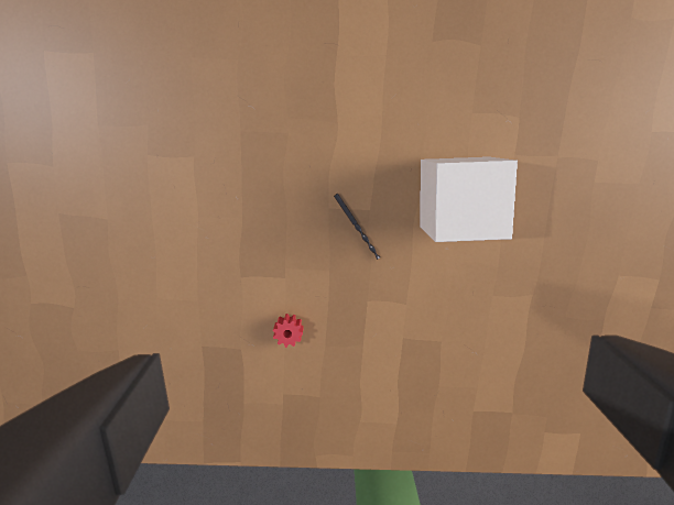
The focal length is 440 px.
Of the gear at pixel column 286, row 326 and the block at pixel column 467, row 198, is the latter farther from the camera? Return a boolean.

false

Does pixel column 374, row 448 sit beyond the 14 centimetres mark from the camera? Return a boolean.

true

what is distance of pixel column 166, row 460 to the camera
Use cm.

about 33.0 centimetres

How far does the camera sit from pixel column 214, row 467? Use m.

about 1.431 metres

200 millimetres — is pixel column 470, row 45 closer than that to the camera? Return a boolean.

false

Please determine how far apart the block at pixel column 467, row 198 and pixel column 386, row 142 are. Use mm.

about 66 millimetres

